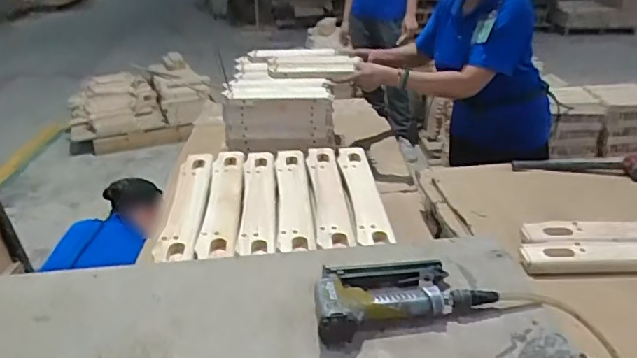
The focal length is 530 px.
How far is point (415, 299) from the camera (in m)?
0.707
